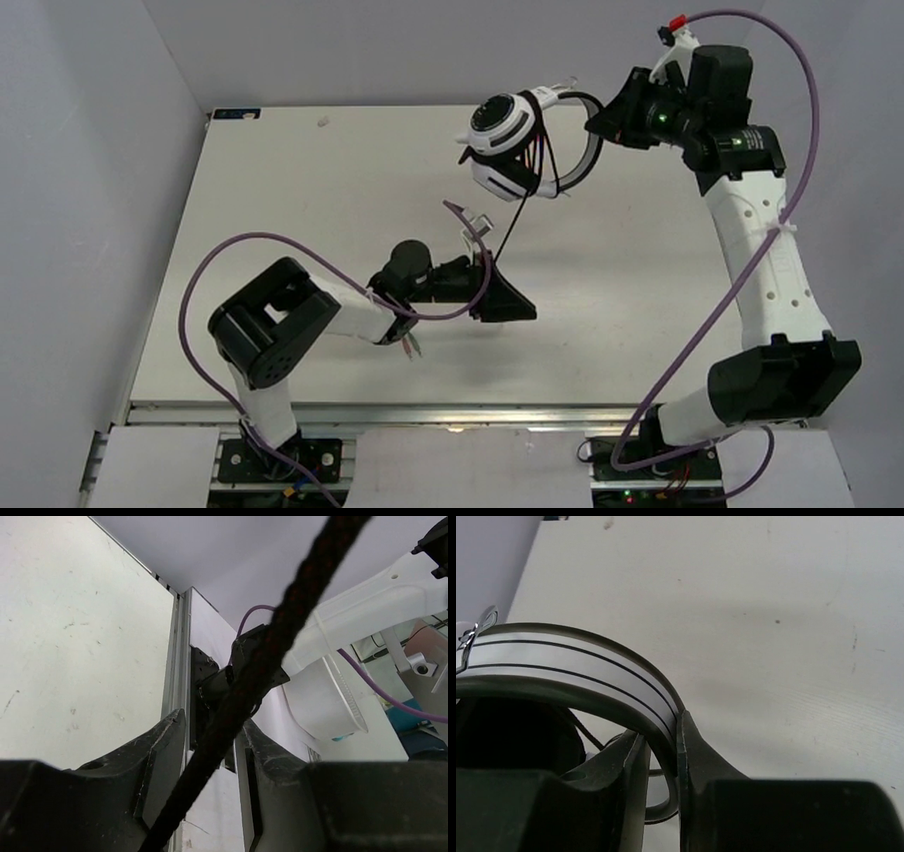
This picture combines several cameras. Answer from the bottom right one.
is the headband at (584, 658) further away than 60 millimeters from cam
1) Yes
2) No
1)
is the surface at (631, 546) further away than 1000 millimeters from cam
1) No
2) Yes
1)
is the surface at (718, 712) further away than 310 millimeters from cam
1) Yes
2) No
1)
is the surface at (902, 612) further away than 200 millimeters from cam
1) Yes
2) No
1)
